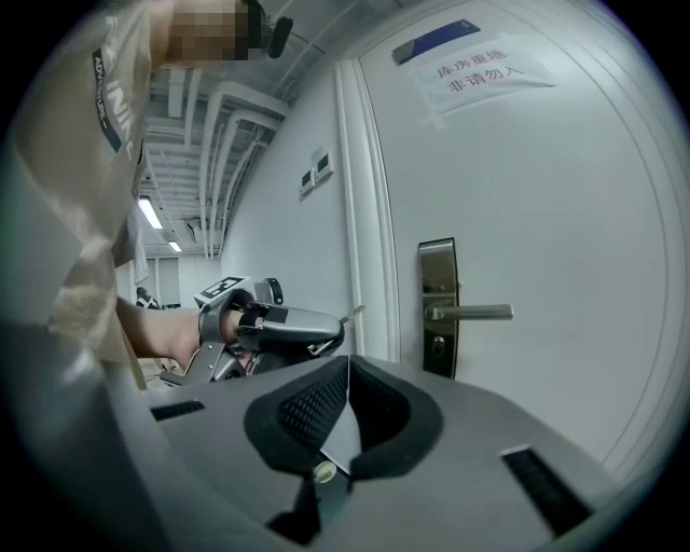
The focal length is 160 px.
Between the lever handle at (x=474, y=314) and pixel (x=231, y=221), the distance is 311.4 cm.
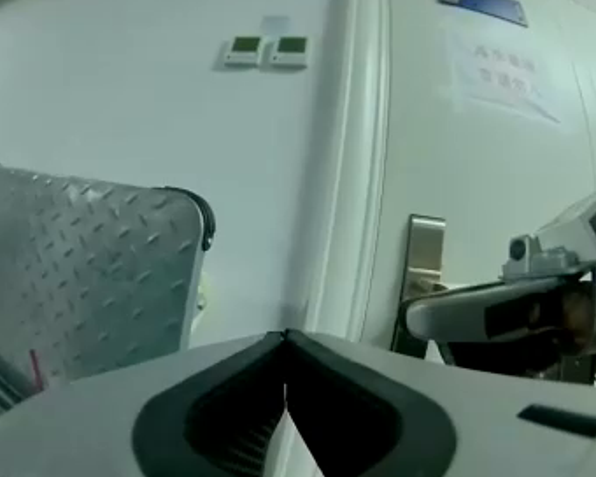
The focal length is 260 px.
Between pixel (x=472, y=316) and the lock plate at (x=426, y=256), the distance is 36.3 cm.
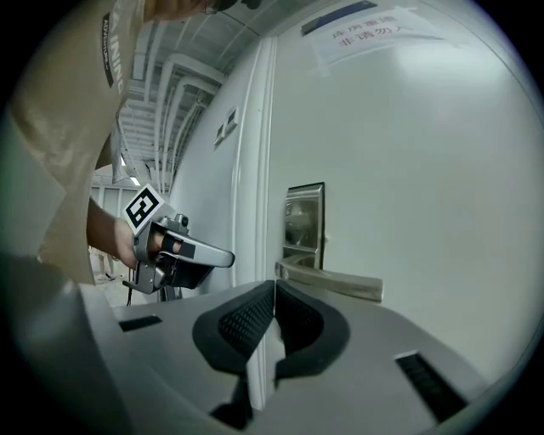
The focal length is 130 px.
Between the plate at (x=303, y=222) and pixel (x=192, y=245), the distance is 16.7 cm.
